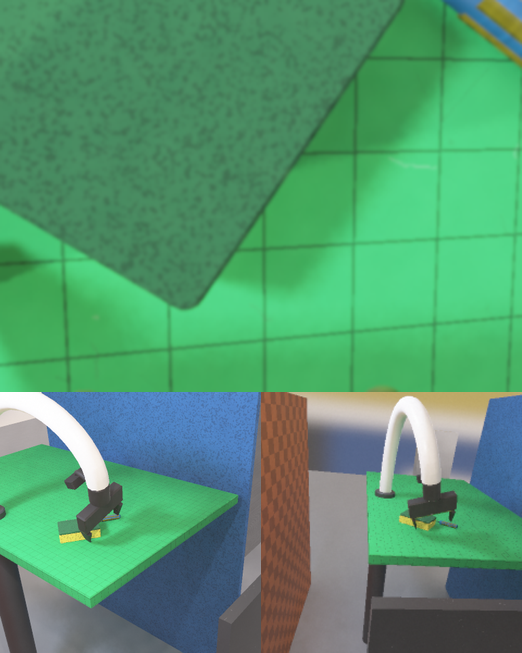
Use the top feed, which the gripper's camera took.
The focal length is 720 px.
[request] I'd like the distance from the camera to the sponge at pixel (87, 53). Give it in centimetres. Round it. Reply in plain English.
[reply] Close to 11 centimeters.
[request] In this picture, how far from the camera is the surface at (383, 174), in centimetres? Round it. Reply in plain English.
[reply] It's roughly 16 centimeters from the lens.
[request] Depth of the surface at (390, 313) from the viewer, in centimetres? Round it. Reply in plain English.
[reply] Depth: 16 centimeters.
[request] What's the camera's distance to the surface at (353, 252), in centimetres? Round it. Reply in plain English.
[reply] The depth is 16 centimeters.
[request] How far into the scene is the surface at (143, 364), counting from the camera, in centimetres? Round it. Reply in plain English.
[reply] Depth: 15 centimeters.
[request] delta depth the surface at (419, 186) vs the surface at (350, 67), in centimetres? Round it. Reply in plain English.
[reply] It's 4 centimeters deeper.
